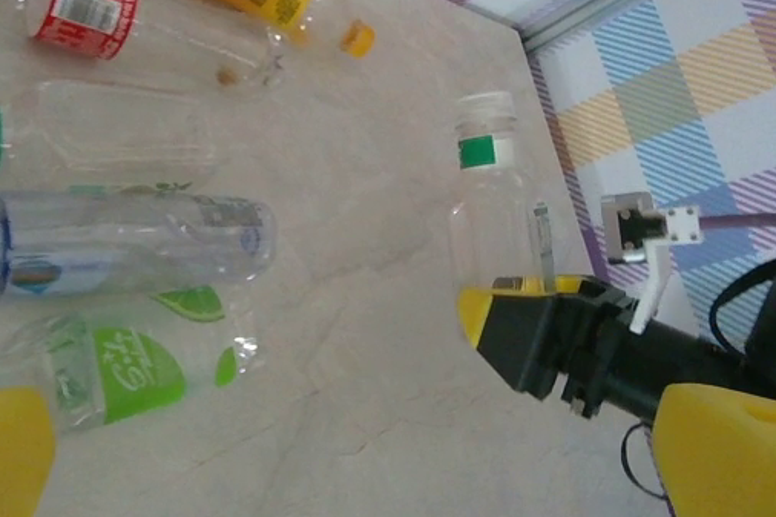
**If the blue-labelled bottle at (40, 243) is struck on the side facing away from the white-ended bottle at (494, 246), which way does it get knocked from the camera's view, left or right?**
right

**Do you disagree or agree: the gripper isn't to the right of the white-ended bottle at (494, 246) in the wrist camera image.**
agree

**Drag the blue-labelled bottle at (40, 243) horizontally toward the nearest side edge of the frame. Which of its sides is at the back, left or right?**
right

